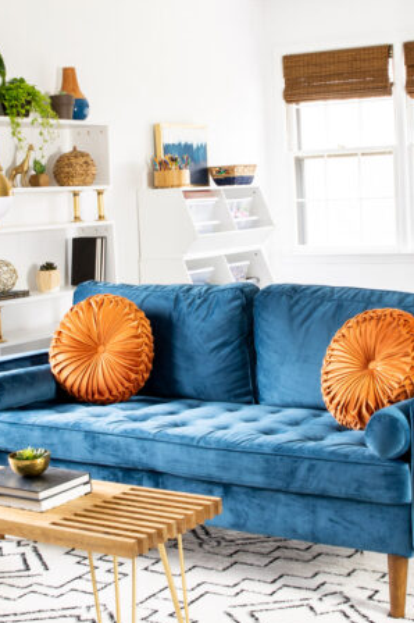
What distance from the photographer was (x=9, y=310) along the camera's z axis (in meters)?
5.73

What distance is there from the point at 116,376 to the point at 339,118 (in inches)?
175

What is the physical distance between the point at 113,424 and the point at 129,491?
2.27 ft

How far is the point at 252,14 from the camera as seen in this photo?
7958 millimetres

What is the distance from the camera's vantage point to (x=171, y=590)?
2.82 meters

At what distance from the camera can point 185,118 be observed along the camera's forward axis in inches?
283

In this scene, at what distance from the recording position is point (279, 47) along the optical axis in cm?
809

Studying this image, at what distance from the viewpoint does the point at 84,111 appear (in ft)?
19.4

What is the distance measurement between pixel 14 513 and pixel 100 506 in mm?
228

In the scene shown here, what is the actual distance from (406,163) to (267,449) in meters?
4.79

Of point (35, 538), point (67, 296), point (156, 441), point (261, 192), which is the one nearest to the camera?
point (35, 538)

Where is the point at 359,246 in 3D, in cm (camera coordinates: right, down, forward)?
(115, -49, 806)

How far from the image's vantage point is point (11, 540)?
4039 millimetres

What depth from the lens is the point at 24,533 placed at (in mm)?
2808

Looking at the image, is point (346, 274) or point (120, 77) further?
point (346, 274)

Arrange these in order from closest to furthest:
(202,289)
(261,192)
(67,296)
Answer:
1. (202,289)
2. (67,296)
3. (261,192)

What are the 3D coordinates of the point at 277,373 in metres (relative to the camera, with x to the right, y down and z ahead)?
(0.26, 0.23, 4.03)

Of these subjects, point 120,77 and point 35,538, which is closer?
point 35,538

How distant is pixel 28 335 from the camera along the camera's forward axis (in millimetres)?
5413

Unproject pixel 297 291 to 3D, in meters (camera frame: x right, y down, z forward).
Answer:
(0.35, -0.08, 4.10)

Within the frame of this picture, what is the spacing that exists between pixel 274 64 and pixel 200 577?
17.6 ft

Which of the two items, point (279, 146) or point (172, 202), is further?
point (279, 146)

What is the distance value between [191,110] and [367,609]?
4606 mm
